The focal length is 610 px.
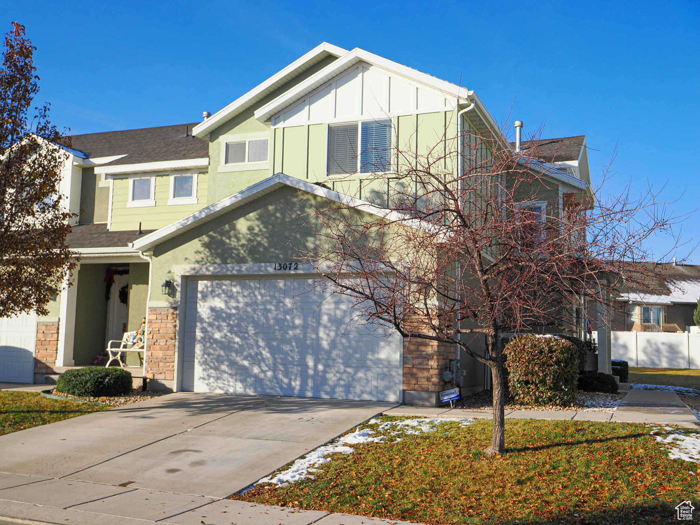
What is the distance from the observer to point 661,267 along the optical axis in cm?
870

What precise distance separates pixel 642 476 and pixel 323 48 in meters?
13.2

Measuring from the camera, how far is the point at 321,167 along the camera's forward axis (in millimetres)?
15586

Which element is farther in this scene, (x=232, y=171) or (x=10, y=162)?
(x=232, y=171)

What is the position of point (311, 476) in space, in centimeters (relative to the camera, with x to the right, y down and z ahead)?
(-48, 267, 760)

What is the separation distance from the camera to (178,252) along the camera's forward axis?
1358 centimetres

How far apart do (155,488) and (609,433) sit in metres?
6.11

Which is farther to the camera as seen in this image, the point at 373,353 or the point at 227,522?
the point at 373,353

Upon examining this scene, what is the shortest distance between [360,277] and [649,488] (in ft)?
13.0

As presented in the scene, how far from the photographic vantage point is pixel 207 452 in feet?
28.9

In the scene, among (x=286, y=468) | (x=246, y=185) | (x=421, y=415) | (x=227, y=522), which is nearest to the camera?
(x=227, y=522)

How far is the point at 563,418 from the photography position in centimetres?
988

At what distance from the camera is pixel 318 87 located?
52.1ft

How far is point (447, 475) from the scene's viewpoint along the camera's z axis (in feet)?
24.0

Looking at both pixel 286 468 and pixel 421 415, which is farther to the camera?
pixel 421 415

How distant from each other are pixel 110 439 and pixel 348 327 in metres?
4.78

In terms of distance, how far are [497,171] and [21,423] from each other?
9131 mm

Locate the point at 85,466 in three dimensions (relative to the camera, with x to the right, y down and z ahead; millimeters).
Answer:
(-3609, 2782, 8344)

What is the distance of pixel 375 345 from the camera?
12.0 m

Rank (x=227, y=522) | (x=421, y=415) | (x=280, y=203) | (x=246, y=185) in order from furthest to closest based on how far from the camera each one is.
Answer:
(x=246, y=185), (x=280, y=203), (x=421, y=415), (x=227, y=522)

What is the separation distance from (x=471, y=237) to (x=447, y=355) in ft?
17.0

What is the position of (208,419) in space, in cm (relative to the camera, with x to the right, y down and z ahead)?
(-245, 273, 1060)

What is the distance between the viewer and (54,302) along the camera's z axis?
52.8ft
